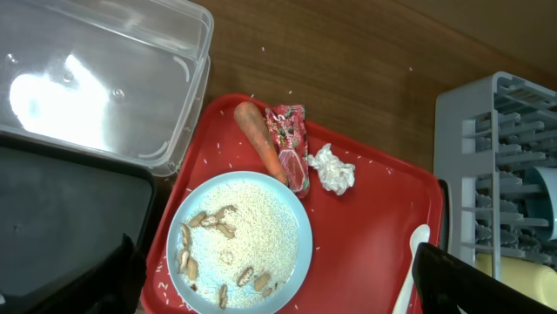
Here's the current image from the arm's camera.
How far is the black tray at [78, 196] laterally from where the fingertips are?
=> Left 23 centimetres
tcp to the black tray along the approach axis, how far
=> Approx. 20 centimetres
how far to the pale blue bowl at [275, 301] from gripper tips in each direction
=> Left 0 centimetres; down 25 centimetres; forward 17 centimetres
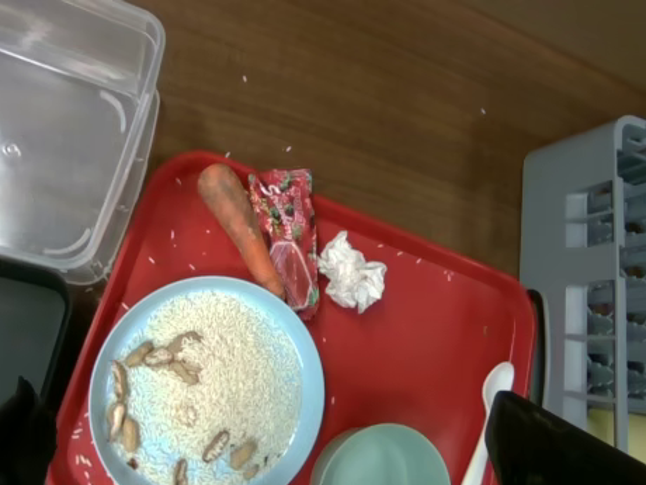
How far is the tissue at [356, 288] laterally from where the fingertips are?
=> Right 7 centimetres
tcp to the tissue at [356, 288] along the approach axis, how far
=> Approx. 26 centimetres
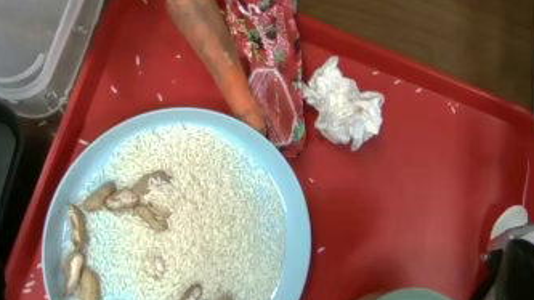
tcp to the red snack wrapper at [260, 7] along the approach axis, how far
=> Approx. 31 centimetres
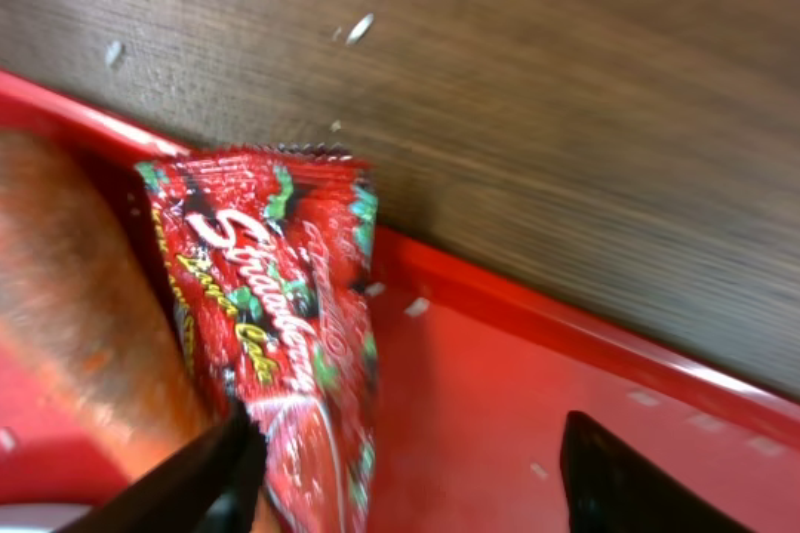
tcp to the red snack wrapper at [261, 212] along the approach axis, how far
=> Approx. 3 centimetres
